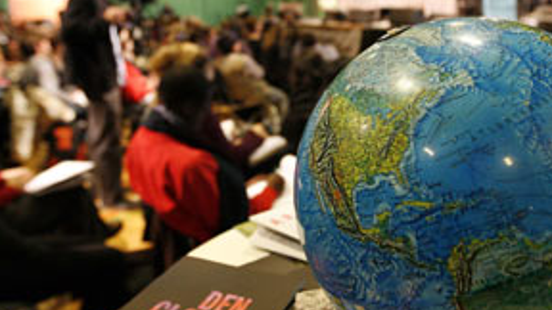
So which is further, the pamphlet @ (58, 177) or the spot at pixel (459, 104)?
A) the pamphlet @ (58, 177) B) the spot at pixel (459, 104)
A
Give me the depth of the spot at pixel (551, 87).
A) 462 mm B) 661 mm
B
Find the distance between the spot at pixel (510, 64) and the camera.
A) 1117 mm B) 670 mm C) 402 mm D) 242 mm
B
